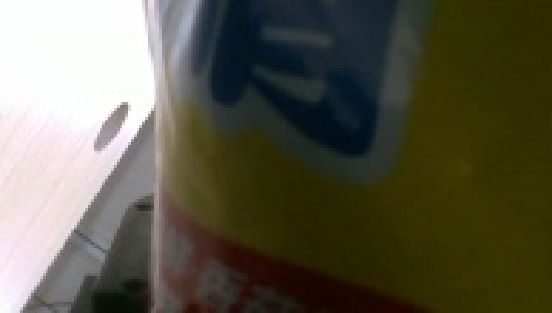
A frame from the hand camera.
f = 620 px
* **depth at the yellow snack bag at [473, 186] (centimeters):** 5.1
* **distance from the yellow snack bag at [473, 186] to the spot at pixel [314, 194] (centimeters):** 1.3
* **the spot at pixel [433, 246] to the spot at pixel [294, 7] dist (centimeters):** 2.3
